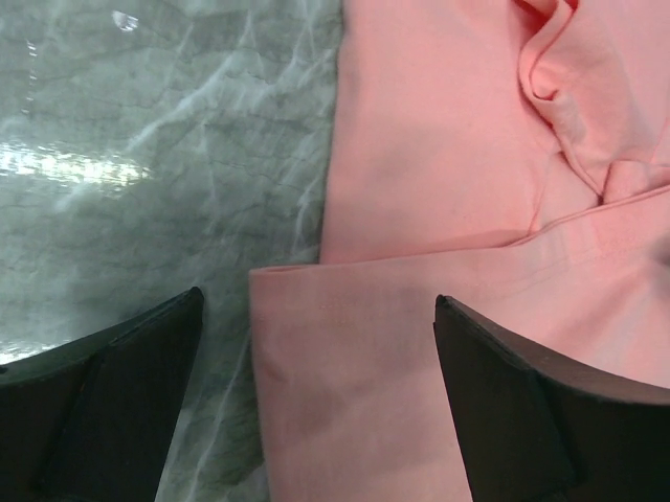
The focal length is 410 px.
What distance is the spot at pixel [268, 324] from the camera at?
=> Its depth is about 15.8 centimetres.
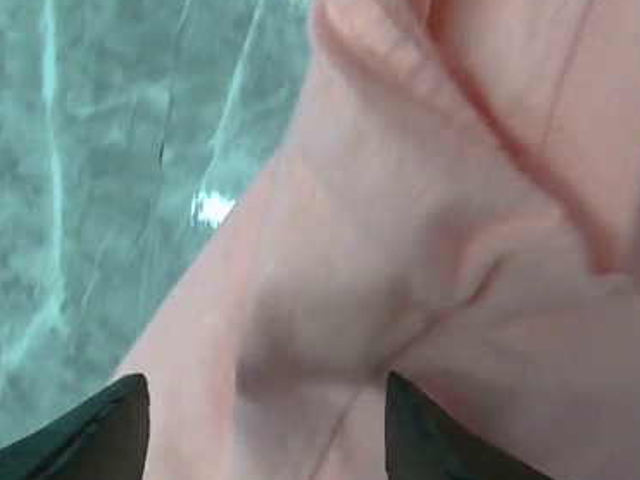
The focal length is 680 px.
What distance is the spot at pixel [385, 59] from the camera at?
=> Its depth is about 13.2 centimetres.
